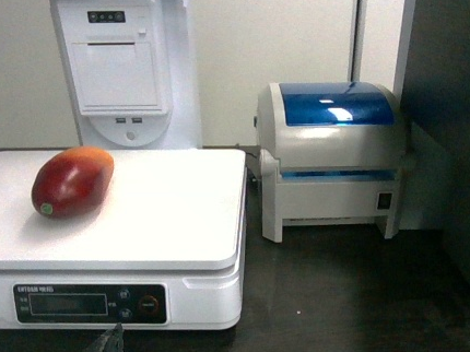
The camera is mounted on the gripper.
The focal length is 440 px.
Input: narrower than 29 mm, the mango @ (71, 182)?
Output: no
